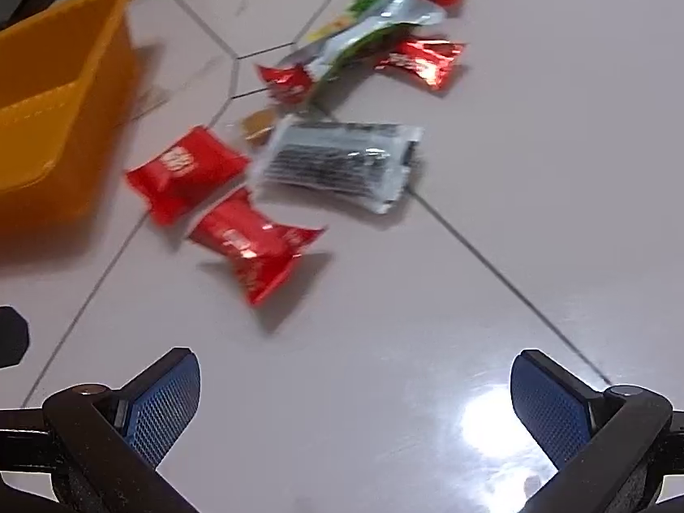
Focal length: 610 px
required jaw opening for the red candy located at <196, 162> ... 4 cm.
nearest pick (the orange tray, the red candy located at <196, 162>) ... The red candy.
